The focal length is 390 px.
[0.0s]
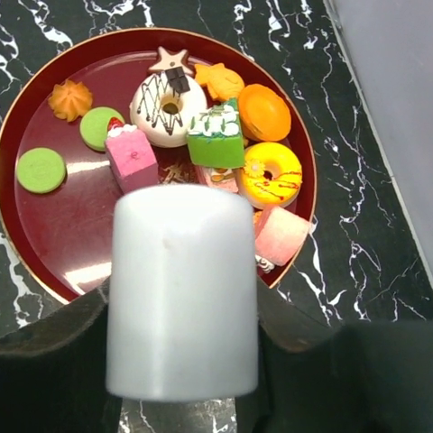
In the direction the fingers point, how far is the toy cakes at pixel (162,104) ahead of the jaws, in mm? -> 225 mm
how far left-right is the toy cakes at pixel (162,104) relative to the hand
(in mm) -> 28 mm to the left
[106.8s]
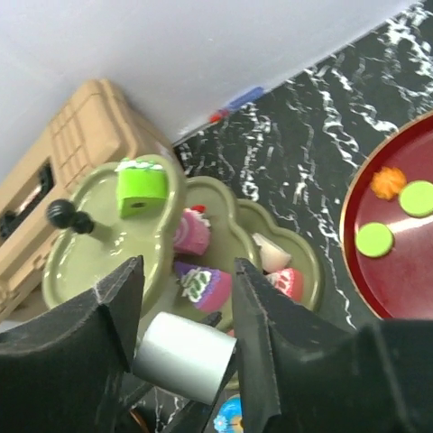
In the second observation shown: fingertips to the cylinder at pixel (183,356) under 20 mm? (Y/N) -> N
